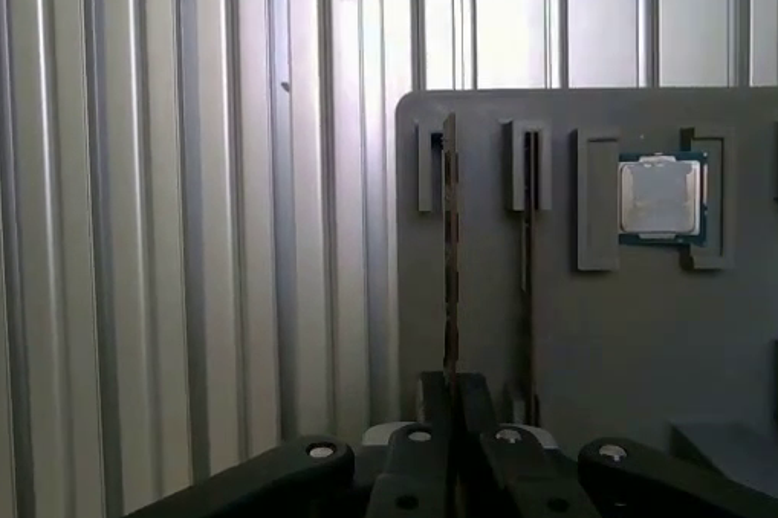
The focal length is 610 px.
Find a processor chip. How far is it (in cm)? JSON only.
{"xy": [662, 184], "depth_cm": 24.3}
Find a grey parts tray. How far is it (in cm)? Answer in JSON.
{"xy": [653, 336], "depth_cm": 25.6}
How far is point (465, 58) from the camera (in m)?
0.256
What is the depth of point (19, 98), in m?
0.258
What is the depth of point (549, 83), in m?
0.256
